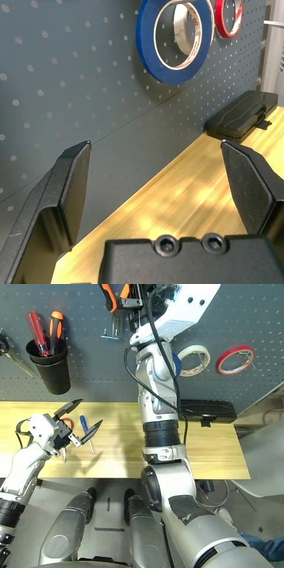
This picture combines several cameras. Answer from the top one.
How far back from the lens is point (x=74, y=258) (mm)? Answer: 311
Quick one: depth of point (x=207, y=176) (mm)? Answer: 422
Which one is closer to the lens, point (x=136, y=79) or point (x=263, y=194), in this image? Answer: point (x=263, y=194)
